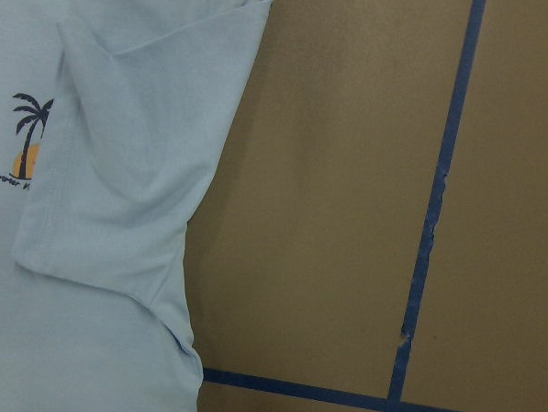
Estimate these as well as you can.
Any idea how far the spot at pixel column 471, row 3 is from the spot at pixel column 195, row 397 (mm)? Answer in a sentence.

The vector from the spot at pixel column 471, row 3 to the spot at pixel column 195, row 397 has a length of 348 mm.

depth from camera for the spot at pixel column 52, row 195
Use mm. Answer in a sentence.

The z-distance from the camera to the spot at pixel column 52, row 195 is 295 mm.

Please report the distance between the lens and the spot at pixel column 195, row 397. Use mm. Answer in a sentence.

The depth at the spot at pixel column 195, row 397 is 295 mm.

Depth to the spot at pixel column 471, row 3, please. Use mm. Answer in a sentence.

The spot at pixel column 471, row 3 lies at roughly 314 mm from the camera.

